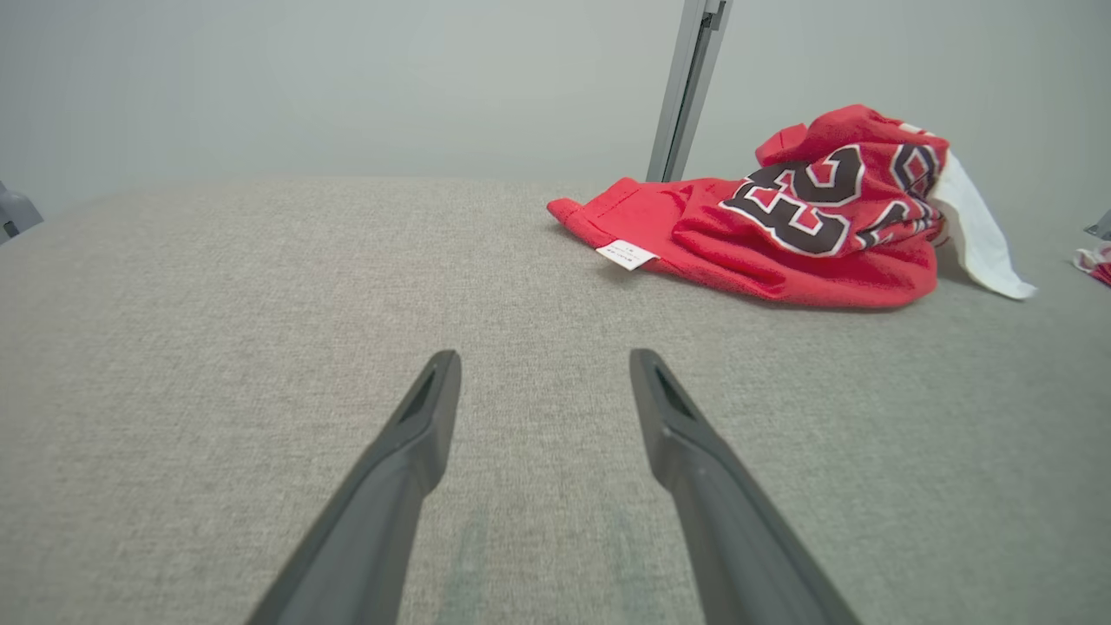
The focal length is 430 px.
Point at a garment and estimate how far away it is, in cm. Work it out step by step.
Location: (811, 233)
Edge pixels: (565, 225), (980, 199)
Size in pixels = √((980 − 565)² + (225 − 199)²) = 416 px
True size ≈ 26.2 cm
Depth = focal length × true size / size in pixels = 430 × 26.2 / 416 = 27.1 cm
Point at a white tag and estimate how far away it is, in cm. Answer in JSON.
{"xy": [622, 253], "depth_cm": 24.4}
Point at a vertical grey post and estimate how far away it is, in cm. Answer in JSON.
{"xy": [684, 63], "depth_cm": 59.6}
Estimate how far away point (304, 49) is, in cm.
52.1
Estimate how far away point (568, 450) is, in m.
0.164
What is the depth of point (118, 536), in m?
0.130
